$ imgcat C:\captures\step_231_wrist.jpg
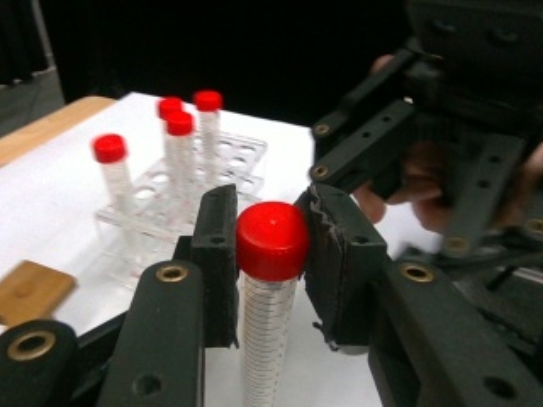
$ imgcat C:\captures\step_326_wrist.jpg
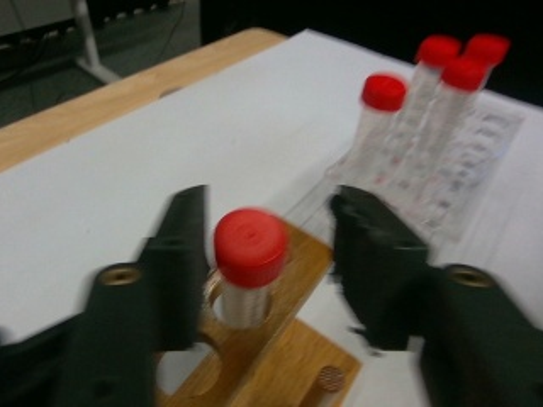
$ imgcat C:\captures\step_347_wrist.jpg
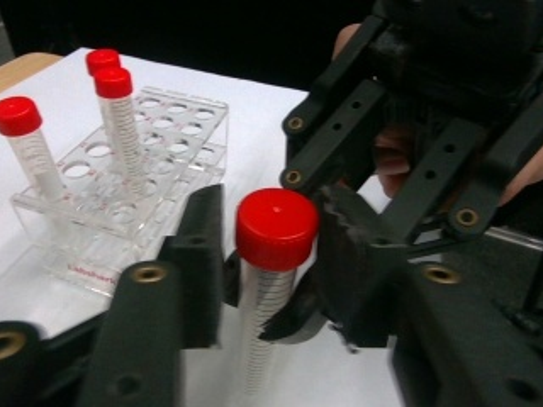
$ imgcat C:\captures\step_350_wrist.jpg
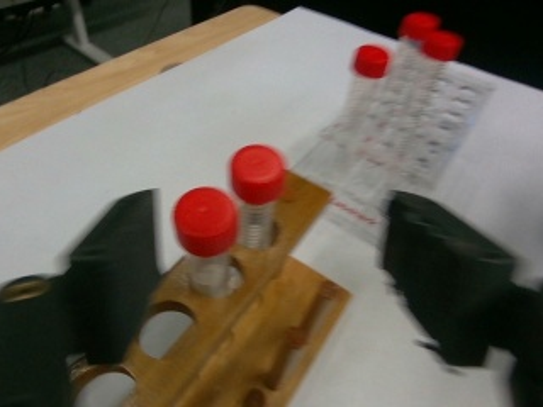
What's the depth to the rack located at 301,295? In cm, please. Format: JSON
{"result_cm": 23.0}

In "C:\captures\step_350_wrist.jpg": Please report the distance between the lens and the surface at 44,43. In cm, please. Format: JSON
{"result_cm": 164.2}

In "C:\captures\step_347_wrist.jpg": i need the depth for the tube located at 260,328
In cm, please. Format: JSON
{"result_cm": 11.7}

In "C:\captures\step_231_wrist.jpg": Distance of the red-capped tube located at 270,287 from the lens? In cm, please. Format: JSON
{"result_cm": 8.9}

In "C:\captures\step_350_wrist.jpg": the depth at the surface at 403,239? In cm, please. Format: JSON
{"result_cm": 8.9}

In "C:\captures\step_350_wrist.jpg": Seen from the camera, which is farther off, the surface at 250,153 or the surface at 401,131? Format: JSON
{"result": "surface at 401,131"}

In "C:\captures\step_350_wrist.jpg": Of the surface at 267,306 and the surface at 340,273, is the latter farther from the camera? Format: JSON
{"result": true}

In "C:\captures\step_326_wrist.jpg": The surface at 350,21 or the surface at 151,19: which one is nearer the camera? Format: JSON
{"result": "surface at 350,21"}

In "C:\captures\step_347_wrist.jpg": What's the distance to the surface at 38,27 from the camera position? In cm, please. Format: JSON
{"result_cm": 121.6}

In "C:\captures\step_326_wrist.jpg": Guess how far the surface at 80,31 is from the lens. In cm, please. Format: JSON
{"result_cm": 150.8}

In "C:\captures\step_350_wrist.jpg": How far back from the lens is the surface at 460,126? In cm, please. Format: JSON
{"result_cm": 28.1}

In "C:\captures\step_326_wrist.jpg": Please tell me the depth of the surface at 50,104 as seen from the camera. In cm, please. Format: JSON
{"result_cm": 143.7}

